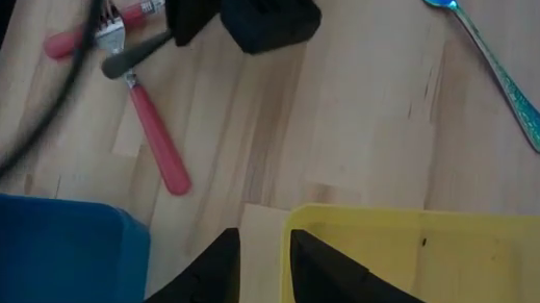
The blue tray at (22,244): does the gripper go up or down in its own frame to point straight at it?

You'd move down.

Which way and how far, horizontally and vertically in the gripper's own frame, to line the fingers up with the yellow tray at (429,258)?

You'd move 129 millimeters right and 78 millimeters down.

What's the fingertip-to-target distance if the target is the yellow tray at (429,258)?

I'd put it at 193 millimeters.

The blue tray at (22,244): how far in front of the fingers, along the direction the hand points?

Roughly 148 millimeters ahead of the tips.

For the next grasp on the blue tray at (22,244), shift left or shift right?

It's left for the blue tray at (22,244).

